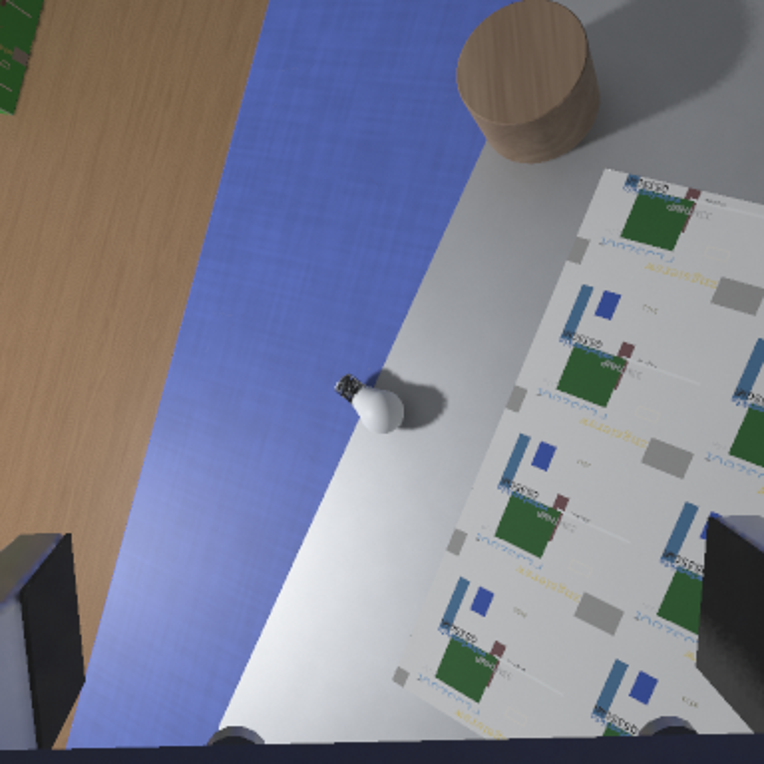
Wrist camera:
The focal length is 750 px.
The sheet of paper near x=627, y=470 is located 11.7 inches from the end effector's fingertips.
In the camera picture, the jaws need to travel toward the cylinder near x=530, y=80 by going up.
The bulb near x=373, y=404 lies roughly 11.8 inches from the fingertips.
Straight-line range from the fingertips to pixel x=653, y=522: 11.8 inches.
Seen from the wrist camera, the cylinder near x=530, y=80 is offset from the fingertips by 3.7 inches right.
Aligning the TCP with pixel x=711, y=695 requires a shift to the right.
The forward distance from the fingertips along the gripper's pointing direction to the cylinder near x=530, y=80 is 10.9 inches.
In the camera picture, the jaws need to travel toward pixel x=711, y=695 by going down.
